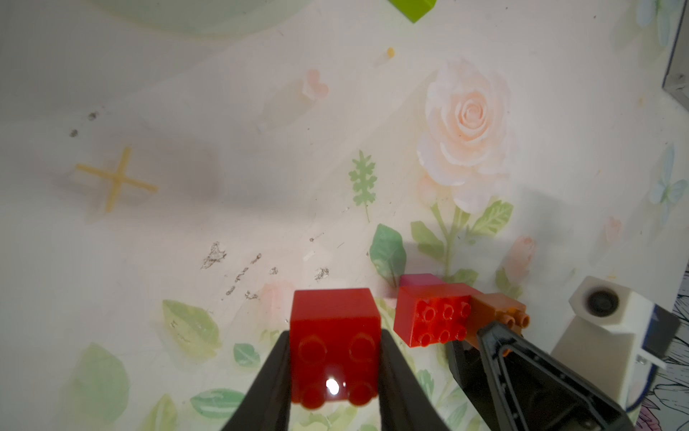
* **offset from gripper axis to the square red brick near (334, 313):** left by 0.1 cm / up by 2.2 cm
